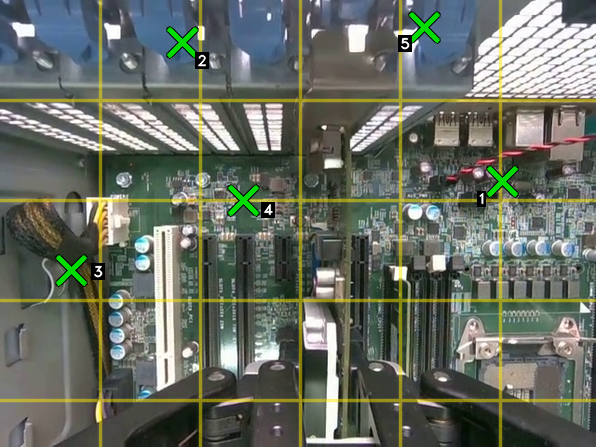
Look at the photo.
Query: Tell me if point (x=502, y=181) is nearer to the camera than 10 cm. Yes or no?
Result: No.
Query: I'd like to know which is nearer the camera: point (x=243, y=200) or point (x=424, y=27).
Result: point (x=424, y=27)
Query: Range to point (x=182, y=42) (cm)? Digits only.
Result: 8.1
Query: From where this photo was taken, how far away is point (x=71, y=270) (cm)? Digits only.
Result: 17.7
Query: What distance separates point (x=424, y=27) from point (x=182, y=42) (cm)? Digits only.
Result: 5.3
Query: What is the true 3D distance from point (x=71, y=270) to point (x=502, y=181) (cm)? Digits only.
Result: 23.2
